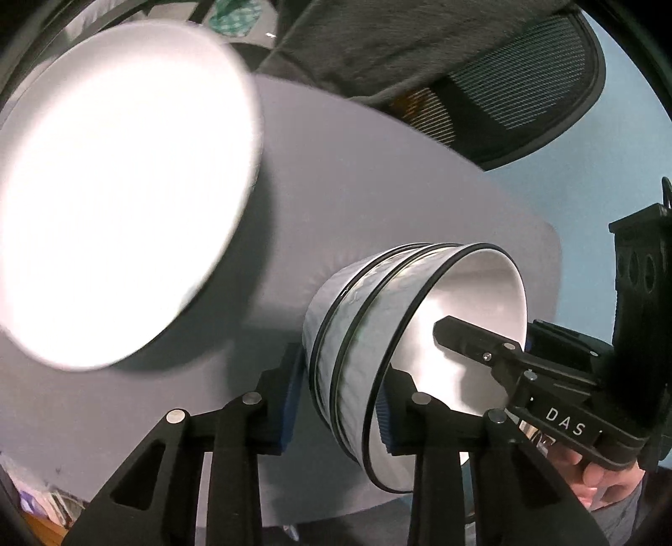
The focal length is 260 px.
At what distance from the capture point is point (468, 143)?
250mm

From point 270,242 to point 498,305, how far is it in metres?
0.128

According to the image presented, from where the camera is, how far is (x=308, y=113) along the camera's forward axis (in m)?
0.139

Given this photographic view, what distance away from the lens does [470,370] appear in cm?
12.3

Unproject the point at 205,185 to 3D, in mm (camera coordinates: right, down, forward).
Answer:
(-64, -49, 108)

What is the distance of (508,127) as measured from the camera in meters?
0.198

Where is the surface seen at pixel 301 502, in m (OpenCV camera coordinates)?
(-0.033, 0.200, 0.174)

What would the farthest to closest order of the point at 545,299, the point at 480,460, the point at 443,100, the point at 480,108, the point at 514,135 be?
the point at 545,299 → the point at 443,100 → the point at 480,108 → the point at 514,135 → the point at 480,460

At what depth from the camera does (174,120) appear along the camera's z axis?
9.9 centimetres

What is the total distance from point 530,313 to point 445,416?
321mm

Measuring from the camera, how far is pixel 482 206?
0.213m

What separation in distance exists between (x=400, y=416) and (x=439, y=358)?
0.259 feet

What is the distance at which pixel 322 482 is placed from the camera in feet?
0.587

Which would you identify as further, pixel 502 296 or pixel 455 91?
pixel 455 91

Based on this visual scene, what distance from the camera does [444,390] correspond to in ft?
0.429

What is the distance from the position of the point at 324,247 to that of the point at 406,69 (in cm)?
26.4

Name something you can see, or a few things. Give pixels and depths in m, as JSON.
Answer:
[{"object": "office chair", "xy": [504, 97], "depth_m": 0.186}, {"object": "grey table", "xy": [378, 181], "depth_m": 0.165}]

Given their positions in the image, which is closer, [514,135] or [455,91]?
[514,135]
